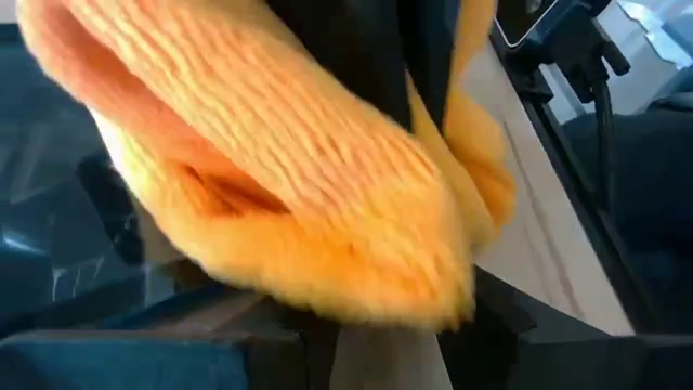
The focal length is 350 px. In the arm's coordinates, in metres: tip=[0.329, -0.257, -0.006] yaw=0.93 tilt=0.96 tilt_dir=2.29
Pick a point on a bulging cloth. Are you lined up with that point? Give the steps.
Bulging cloth: pixel (282, 185)
Going straight down, the gripper lands at: (373, 268)
Error right in the picture ≈ -0.034 m
Error up in the picture ≈ -0.004 m
Picture right, in the arm's axes = (cos(yaw), sin(yaw)) = (cos(0.93), sin(0.93)) = (0.598, 0.802)
Picture up, in the arm's axes = (-sin(yaw), cos(yaw)) = (-0.802, 0.598)
Move = error right · picture right + error up · picture up = -0.034 · (0.598, 0.802) + (-0.004) · (-0.802, 0.598) = (-0.017, -0.030) m
New position = tip + move = (0.329, -0.257) + (-0.017, -0.030) = (0.312, -0.287) m
Distance to move = √((-0.017)² + (-0.030)²) = 0.034 m
Lined up (within 0.02 m)? 0.034 ≥ 0.02, so no
